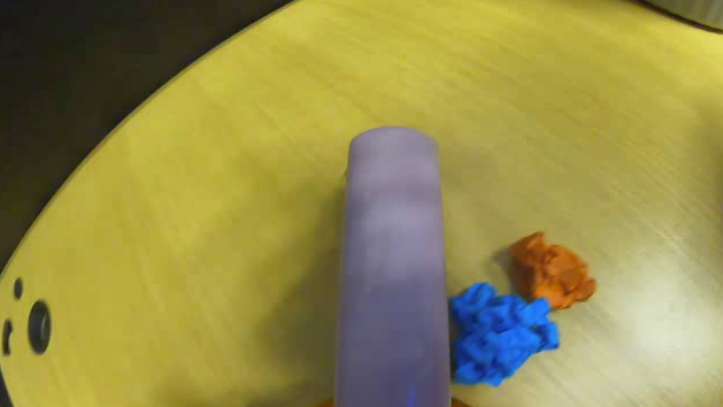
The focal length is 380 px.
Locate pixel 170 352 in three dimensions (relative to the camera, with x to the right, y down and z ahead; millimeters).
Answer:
(-104, 87, 163)

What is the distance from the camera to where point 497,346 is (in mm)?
120

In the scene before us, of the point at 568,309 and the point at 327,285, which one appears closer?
the point at 568,309

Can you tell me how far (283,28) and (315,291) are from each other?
24.2 cm

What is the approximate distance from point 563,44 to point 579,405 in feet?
0.797

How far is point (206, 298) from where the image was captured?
0.567 feet

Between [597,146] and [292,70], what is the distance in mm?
199

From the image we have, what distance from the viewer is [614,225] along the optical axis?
14.3 cm

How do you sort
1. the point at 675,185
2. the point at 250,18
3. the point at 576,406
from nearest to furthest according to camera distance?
the point at 576,406
the point at 675,185
the point at 250,18

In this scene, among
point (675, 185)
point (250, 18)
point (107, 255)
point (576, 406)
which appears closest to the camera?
point (576, 406)

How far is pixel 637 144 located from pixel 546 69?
0.076 m

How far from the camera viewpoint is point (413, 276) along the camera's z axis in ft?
0.358

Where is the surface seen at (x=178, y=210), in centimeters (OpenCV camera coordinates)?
(-11.1, 0.3, 20.4)

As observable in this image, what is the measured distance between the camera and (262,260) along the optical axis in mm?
175

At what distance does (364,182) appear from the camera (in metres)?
0.127

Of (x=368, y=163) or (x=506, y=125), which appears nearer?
(x=368, y=163)

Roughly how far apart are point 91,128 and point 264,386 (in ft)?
0.927

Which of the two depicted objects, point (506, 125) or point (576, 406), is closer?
point (576, 406)

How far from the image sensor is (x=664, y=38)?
188 mm

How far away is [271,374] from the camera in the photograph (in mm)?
147

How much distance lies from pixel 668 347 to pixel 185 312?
0.242 metres

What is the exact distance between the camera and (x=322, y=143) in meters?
0.200

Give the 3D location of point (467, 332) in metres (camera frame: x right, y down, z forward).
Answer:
(0.042, 0.058, 0.133)
